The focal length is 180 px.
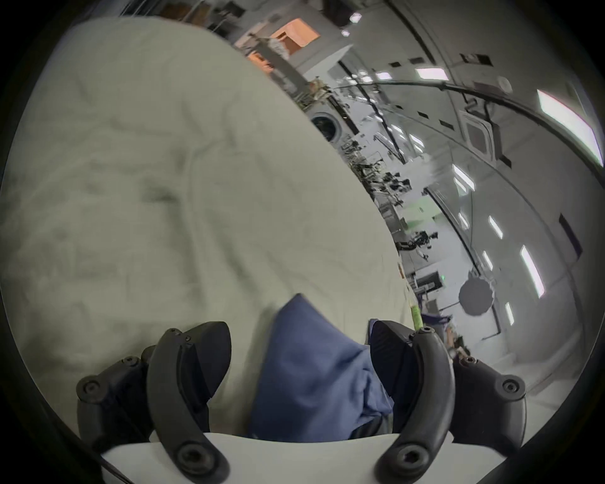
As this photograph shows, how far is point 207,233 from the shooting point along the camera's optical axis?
0.376 feet

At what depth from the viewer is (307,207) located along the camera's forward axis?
0.26 meters

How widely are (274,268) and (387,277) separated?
472 millimetres

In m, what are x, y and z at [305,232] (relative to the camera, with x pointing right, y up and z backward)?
(0.003, 0.013, -0.223)

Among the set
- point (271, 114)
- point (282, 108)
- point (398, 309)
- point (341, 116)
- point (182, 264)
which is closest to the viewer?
point (182, 264)

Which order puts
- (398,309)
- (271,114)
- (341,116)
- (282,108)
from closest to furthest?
(271,114), (282,108), (398,309), (341,116)

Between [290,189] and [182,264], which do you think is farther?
[290,189]

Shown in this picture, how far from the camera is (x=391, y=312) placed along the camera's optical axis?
1.347 feet

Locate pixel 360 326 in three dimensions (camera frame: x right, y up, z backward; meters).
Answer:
(0.085, -0.127, -0.241)

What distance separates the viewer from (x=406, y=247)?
4.20 metres

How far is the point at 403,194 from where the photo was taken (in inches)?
183.78

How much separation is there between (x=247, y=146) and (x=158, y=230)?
16.1 centimetres

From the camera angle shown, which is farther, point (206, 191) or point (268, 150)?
point (268, 150)

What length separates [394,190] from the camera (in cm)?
472.1

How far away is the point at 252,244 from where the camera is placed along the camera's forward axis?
0.14 meters

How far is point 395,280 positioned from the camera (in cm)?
60.4

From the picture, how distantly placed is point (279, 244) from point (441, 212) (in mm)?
6298

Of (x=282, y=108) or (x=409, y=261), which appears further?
(x=409, y=261)

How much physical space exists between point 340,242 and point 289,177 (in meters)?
0.14

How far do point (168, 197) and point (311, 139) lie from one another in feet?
1.57

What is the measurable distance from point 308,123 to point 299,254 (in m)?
0.60

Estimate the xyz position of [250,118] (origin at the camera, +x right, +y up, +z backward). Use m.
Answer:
(-0.084, 0.196, -0.232)

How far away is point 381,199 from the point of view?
4.96 meters
